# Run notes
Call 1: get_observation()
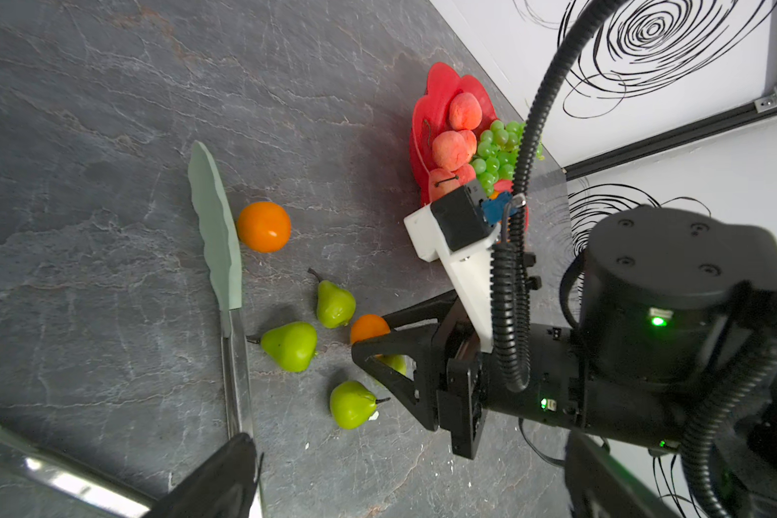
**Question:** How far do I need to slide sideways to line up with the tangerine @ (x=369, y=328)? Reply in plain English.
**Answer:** Estimate: 1.3 inches left.

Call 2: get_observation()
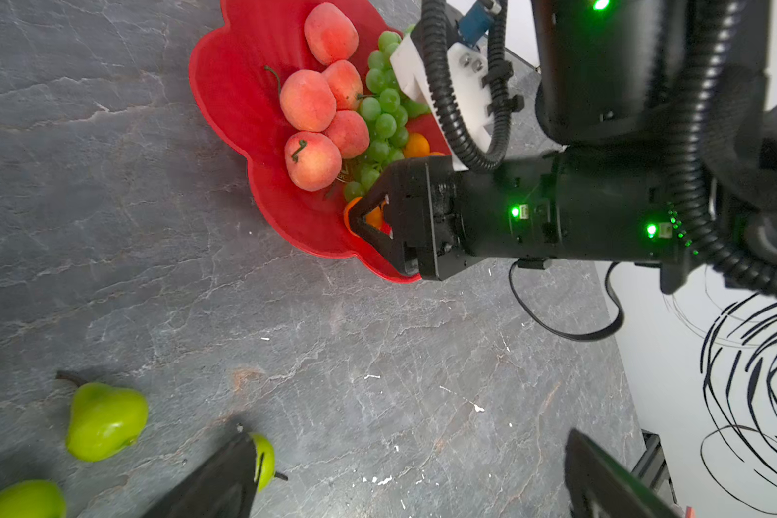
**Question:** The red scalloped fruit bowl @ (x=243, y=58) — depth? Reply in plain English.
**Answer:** I'd say 9.4 inches.

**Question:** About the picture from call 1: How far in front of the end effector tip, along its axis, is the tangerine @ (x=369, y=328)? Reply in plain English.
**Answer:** Looks like 5.8 inches.

